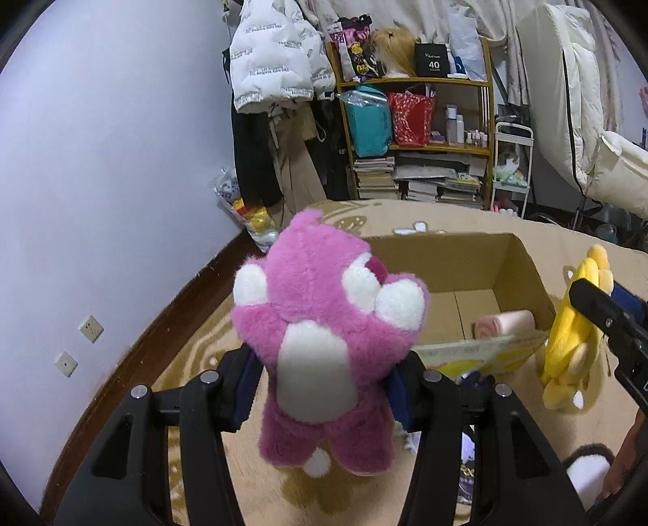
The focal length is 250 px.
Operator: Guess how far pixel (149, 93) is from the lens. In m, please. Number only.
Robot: 0.679
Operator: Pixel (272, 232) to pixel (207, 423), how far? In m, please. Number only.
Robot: 1.235
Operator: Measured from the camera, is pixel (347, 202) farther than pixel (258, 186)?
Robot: no
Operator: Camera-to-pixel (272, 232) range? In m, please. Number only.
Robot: 1.252
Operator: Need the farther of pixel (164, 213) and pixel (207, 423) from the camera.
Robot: pixel (164, 213)
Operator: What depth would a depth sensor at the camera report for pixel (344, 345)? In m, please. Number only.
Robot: 0.084
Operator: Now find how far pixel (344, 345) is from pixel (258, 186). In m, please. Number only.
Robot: 1.093
